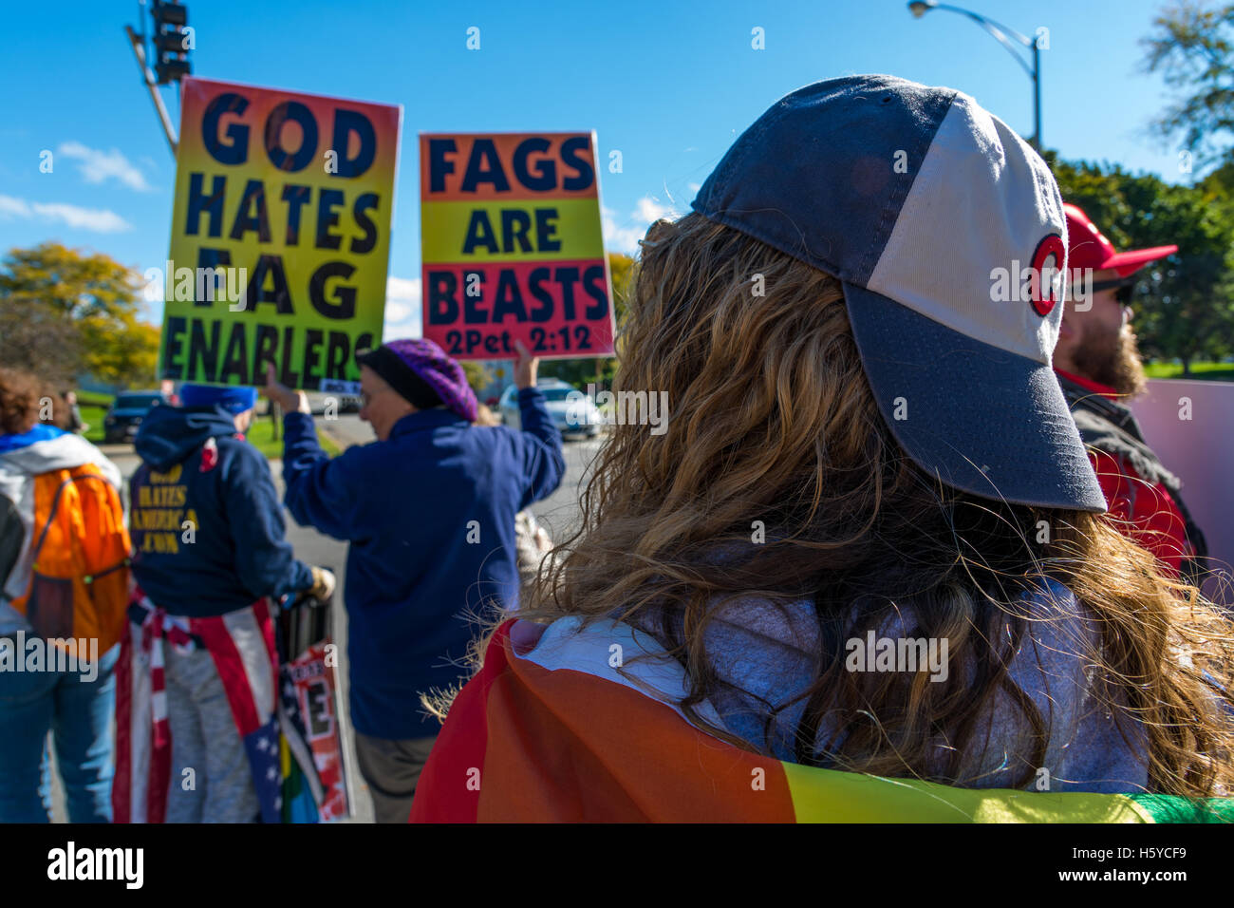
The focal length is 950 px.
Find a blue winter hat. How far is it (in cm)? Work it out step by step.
Position in the image: (218, 397)
Edge pixels: (180, 393), (255, 399)
Span in the image = sqrt((255 - 180)**2 + (399 - 393)**2) = 75 px
Real span ~ 18.6 cm
Distance = focal length * real span / span in the image = 950 * 18.6 / 75 = 235.6 cm
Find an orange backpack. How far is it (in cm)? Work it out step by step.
Position in the image: (77, 558)
Edge pixels: (77, 468), (79, 636)
Span in the image = sqrt((79 - 77)**2 + (636 - 468)**2) = 168 px
Real span ~ 40.9 cm
Distance = focal length * real span / span in the image = 950 * 40.9 / 168 = 231.3 cm
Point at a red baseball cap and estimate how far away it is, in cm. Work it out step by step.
Position in the image: (1102, 247)
Edge pixels: (1068, 234), (1172, 254)
Span in the image = sqrt((1172 - 1068)**2 + (254 - 234)**2) = 106 px
Real span ~ 23.3 cm
Distance = focal length * real span / span in the image = 950 * 23.3 / 106 = 208.8 cm
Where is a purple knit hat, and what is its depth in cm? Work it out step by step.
Position in the image: (426, 372)
Edge pixels: (378, 348), (477, 406)
Span in the image = sqrt((477 - 378)**2 + (406 - 348)**2) = 115 px
Real span ~ 26.7 cm
Distance = focal length * real span / span in the image = 950 * 26.7 / 115 = 220.6 cm
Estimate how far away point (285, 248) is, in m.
2.333
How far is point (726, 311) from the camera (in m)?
0.975
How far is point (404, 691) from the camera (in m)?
2.083
